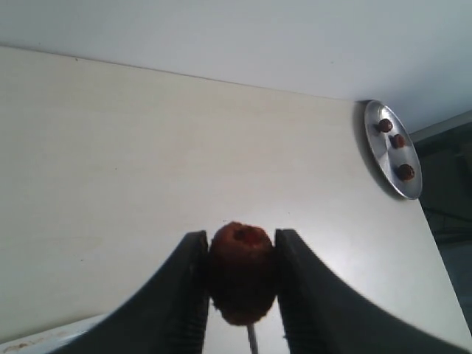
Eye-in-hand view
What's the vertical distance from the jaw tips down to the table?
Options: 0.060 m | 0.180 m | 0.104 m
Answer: 0.180 m
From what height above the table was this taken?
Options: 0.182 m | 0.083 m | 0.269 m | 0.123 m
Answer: 0.269 m
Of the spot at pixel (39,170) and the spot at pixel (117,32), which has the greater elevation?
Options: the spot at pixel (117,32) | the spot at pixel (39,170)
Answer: the spot at pixel (117,32)
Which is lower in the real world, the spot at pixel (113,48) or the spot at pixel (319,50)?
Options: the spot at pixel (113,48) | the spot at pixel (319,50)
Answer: the spot at pixel (113,48)
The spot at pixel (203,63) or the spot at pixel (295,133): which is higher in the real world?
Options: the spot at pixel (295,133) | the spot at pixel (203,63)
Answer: the spot at pixel (203,63)
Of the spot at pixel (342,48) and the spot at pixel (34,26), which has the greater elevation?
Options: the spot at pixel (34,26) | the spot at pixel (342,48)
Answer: the spot at pixel (342,48)
